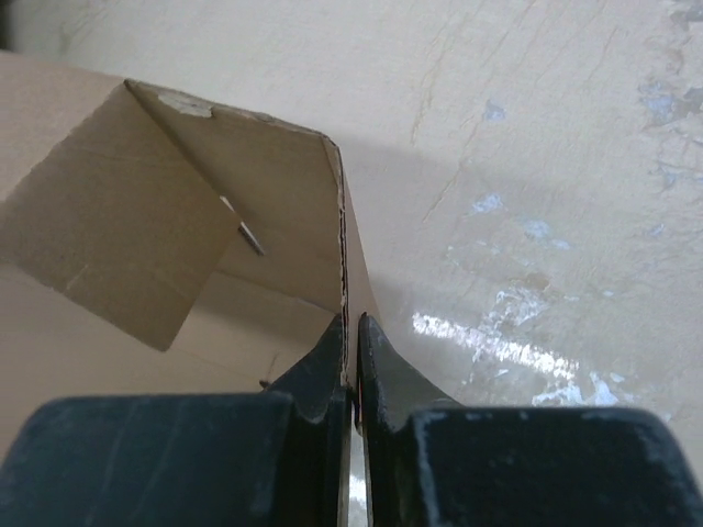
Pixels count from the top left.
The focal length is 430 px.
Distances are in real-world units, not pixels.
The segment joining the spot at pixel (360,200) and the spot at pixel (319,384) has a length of 240 millimetres.
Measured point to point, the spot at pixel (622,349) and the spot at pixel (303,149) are 246 millimetres apart.
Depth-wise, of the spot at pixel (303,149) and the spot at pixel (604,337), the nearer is the spot at pixel (303,149).
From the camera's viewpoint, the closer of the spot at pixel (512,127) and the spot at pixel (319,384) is the spot at pixel (319,384).
